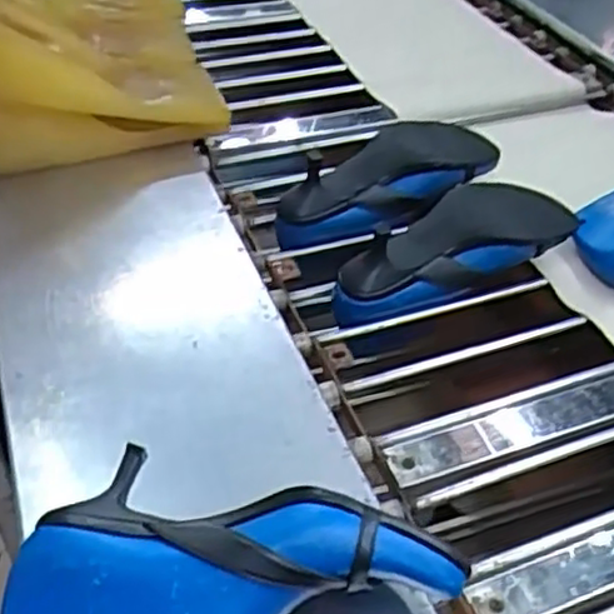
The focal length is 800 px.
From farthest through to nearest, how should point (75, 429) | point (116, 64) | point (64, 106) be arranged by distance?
1. point (116, 64)
2. point (64, 106)
3. point (75, 429)

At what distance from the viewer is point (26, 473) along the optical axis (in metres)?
0.602

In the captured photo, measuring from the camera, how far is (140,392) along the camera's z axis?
66.9cm

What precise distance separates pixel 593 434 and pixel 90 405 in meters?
0.423

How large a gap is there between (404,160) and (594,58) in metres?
0.638

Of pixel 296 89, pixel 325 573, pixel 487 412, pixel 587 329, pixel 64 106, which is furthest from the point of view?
pixel 296 89

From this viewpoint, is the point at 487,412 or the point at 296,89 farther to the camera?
the point at 296,89

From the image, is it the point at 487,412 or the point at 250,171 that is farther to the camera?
the point at 250,171

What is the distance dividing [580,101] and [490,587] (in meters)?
0.860

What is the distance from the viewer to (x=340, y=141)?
105.9 centimetres

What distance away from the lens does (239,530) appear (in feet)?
1.580

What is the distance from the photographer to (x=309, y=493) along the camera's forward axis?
1.589ft

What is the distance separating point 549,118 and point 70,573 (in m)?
0.959

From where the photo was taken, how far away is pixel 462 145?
0.897 metres

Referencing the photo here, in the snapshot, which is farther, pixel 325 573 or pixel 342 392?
pixel 342 392

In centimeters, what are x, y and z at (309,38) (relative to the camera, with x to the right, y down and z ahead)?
(0.4, -44.2, 130.9)

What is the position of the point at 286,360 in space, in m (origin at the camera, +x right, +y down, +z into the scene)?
(-0.017, 0.046, 0.692)

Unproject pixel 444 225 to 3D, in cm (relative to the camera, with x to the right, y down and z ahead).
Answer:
(13.9, -8.2, 80.6)

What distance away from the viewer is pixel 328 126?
1094mm

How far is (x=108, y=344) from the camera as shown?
718mm

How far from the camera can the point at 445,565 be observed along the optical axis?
455mm

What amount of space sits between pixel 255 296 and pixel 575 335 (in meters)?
0.317

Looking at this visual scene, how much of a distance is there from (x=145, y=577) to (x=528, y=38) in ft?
3.957
